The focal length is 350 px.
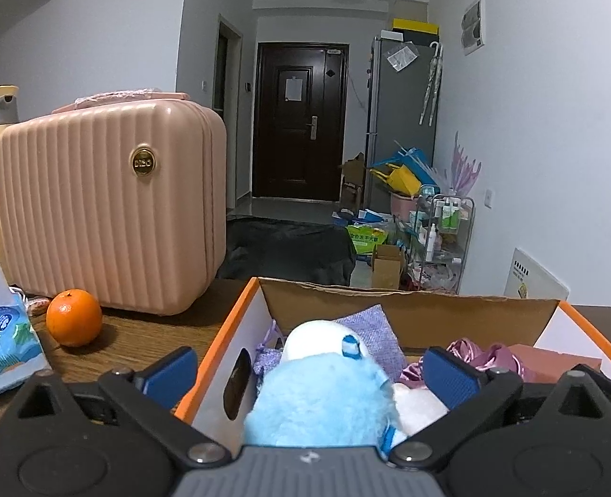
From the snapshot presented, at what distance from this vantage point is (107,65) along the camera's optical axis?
7.394ft

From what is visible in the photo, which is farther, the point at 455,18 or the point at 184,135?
the point at 455,18

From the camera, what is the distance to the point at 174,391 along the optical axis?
113 mm

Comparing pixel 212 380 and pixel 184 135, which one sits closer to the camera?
pixel 212 380

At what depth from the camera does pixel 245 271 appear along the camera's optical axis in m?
1.233

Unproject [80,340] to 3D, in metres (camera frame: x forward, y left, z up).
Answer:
(0.300, 0.230, -0.091)

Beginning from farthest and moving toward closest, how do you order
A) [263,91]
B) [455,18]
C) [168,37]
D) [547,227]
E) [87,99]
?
[263,91]
[168,37]
[455,18]
[547,227]
[87,99]

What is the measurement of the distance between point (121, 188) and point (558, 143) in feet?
4.301

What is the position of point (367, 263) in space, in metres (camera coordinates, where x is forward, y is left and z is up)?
(2.409, -0.424, -0.103)

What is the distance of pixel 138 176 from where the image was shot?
0.315 meters

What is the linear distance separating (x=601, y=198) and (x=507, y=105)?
2.744ft

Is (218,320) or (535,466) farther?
(218,320)

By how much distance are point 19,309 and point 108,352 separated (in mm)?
105

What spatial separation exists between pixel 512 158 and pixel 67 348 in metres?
1.679

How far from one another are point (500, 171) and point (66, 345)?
1.746 m

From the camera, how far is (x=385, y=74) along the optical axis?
257.9cm

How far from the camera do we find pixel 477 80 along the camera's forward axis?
1.742 m

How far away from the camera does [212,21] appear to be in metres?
2.718

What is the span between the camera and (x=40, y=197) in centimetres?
32.6

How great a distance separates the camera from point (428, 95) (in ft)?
8.516

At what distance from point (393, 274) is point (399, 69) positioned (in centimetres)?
171.4

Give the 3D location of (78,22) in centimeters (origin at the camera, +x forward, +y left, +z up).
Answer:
(212.2, 197.0, 198.7)

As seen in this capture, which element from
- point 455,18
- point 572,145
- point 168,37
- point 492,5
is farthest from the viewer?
point 168,37
